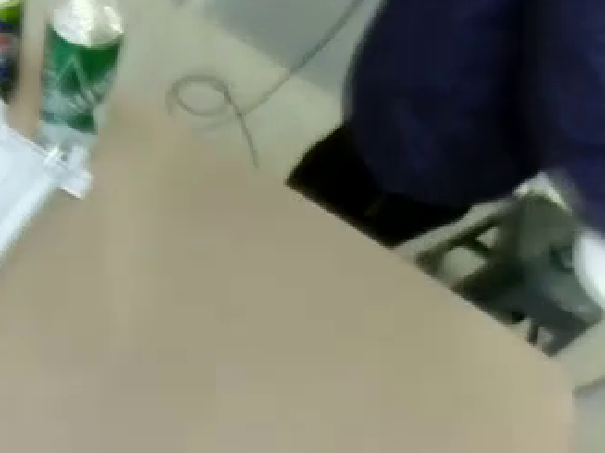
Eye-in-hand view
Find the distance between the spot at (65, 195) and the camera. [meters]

Approx. 0.49m.

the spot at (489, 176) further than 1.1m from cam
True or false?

False.

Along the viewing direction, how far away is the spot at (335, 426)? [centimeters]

Approx. 49cm.

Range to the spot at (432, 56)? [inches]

Approx. 29in.

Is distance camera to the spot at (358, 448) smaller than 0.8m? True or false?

True.

